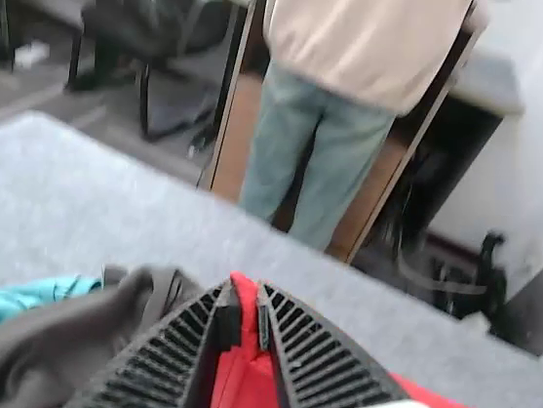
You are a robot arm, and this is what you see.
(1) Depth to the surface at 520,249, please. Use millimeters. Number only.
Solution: 1613
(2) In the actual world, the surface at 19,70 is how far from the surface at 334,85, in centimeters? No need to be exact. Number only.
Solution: 188
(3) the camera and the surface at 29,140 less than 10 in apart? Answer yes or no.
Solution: No.
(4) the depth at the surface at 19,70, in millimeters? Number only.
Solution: 2160
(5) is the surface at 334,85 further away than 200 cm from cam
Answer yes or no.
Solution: No.
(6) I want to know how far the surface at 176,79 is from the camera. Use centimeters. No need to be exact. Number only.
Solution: 243
